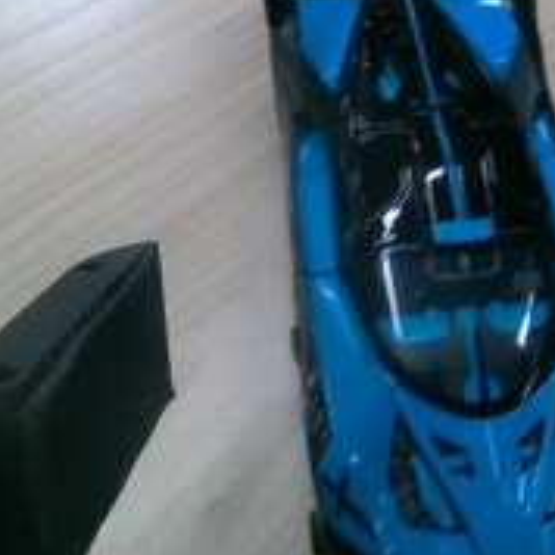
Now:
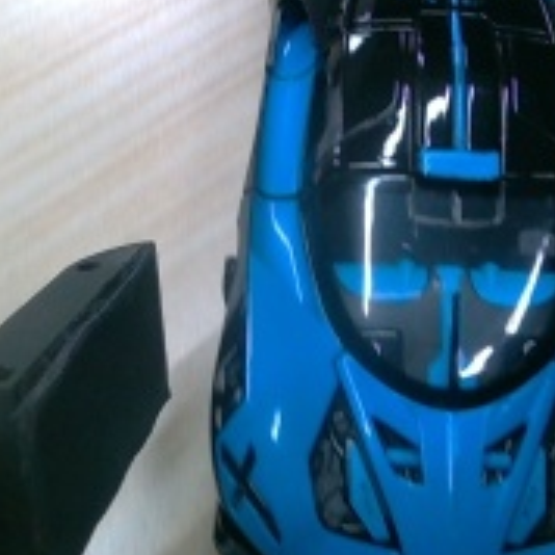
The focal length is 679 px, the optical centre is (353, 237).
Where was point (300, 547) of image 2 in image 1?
moved
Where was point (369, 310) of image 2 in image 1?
moved
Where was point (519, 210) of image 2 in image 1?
moved
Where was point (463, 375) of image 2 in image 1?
moved
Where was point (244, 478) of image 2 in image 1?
moved
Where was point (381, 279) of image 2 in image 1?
moved
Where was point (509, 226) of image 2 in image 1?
moved
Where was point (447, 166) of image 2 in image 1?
moved
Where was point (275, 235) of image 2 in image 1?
moved
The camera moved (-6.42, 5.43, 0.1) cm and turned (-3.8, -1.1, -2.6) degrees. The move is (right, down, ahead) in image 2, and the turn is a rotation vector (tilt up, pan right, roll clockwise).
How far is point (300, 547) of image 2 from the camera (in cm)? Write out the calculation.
Same point in image 1: it moved, so can't triangulate
Depth by eye ≈ 8.1 cm
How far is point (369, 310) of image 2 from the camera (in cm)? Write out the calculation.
Same point in image 1: it moved, so can't triangulate
Depth by eye ≈ 8.8 cm
